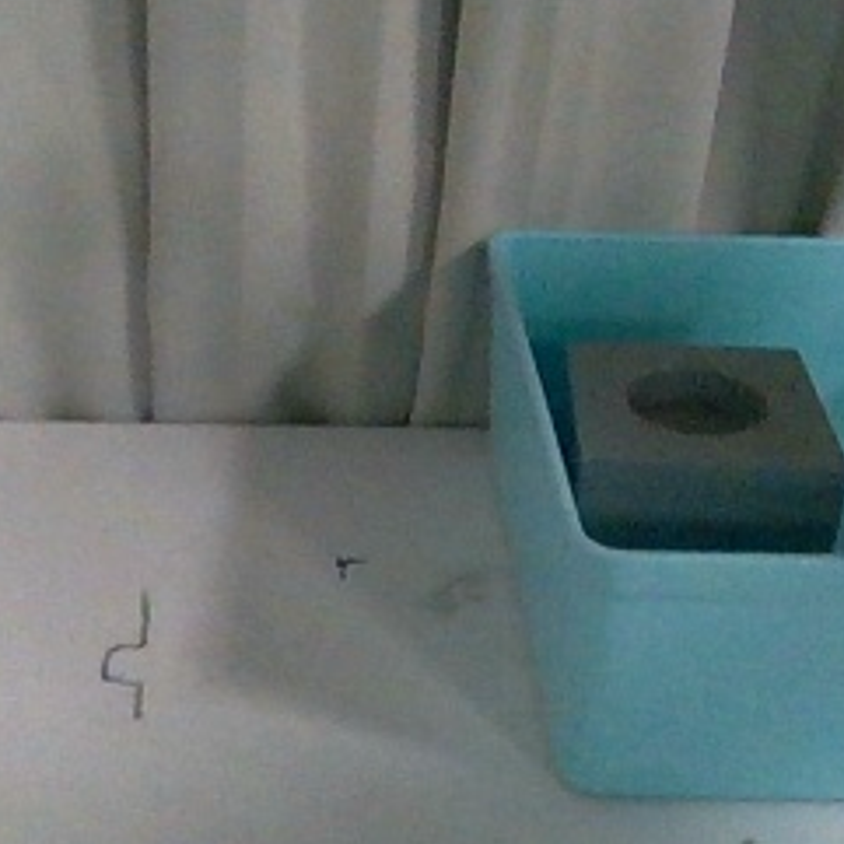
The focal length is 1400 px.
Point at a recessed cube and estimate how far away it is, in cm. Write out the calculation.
Location: (709, 450)
Opposite edges: (577, 445), (843, 450)
Apparent size = √((843 − 577)² + (450 − 445)²) = 266 px
Actual size ≈ 9.1 cm
Depth = focal length × actual size ÷ apparent size = 1400 × 9.1 ÷ 266 = 47.9 cm
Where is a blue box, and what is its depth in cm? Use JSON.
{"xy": [646, 635], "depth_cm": 41.3}
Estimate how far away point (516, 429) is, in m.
0.521
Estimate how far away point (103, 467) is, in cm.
62.4
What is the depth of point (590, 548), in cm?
40.1
